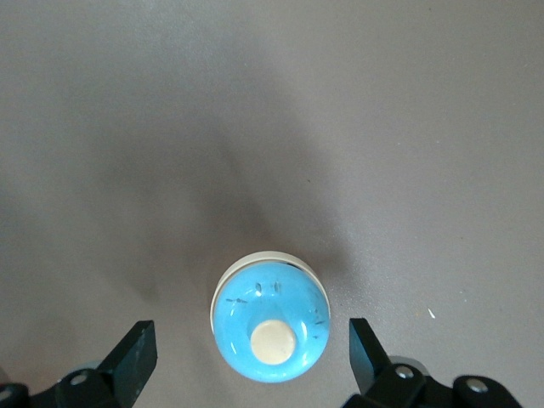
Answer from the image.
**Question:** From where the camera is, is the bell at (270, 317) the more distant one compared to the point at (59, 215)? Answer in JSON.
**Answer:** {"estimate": false}

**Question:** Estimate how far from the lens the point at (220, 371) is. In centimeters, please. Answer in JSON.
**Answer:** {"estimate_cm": 18.5}

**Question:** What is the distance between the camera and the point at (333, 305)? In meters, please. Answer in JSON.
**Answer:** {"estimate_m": 0.184}

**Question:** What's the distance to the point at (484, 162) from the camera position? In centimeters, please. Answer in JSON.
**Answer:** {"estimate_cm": 18.2}

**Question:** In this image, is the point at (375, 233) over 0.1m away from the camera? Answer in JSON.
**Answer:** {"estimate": true}

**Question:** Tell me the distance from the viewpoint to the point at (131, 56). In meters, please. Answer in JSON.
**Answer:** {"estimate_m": 0.177}

